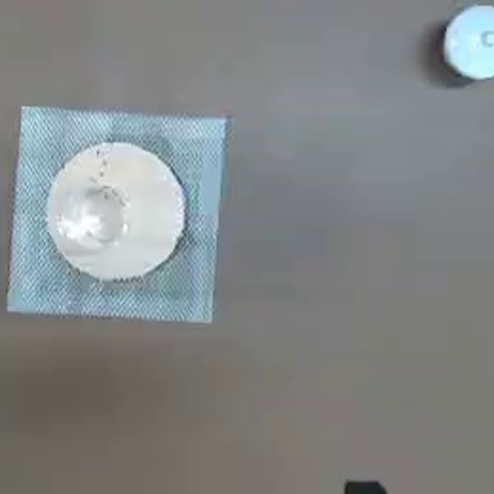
Query: Grasp planning: width of the round beige disc @ [116, 204] in centimetres?
Result: 8.1 cm.
Query: Which lies at the greater depth: the small white cap @ [483, 37] or the round beige disc @ [116, 204]?
Result: The small white cap.
